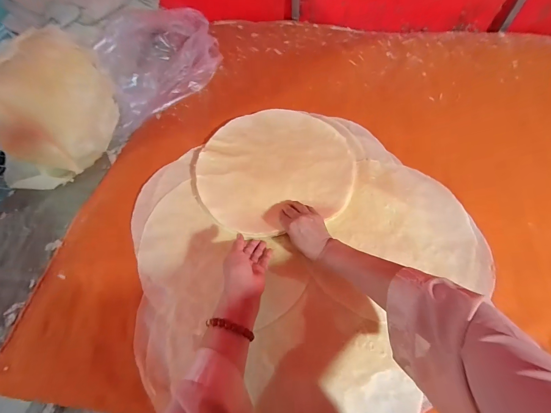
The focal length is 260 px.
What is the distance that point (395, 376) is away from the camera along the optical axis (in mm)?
441

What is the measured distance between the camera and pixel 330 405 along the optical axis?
43.0 cm

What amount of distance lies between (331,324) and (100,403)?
1.373 ft

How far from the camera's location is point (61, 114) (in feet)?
2.195

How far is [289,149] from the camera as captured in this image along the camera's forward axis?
2.190ft

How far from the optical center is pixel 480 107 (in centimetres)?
75.1

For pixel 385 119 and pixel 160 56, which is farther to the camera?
pixel 160 56

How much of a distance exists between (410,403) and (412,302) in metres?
0.208

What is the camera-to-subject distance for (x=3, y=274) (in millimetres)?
577

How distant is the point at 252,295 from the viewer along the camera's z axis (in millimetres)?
415

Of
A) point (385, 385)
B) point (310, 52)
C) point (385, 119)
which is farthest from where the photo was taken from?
point (310, 52)

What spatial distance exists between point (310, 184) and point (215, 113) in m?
0.382

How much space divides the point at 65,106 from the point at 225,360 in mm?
743

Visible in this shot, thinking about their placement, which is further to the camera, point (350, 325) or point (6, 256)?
point (6, 256)

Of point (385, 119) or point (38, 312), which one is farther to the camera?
point (385, 119)

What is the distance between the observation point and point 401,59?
2.787 feet

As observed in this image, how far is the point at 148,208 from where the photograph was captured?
2.022ft

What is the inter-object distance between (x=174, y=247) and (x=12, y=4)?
0.992 meters

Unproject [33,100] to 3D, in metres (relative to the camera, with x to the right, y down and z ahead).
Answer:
(-0.584, -0.257, 0.631)

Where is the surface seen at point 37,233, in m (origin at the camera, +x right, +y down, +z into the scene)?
(-0.572, 0.064, 0.627)

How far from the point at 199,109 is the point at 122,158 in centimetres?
25.8

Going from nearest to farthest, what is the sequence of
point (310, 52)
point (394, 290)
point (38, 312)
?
point (394, 290) < point (38, 312) < point (310, 52)

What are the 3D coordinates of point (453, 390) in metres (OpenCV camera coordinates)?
(0.191, 0.197, 0.281)
